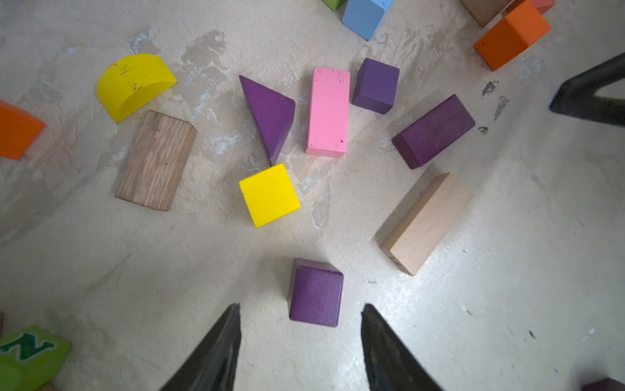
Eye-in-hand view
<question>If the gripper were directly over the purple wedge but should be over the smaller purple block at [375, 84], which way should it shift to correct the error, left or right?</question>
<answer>right</answer>
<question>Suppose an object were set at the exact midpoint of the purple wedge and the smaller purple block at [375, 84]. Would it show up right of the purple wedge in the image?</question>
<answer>yes</answer>
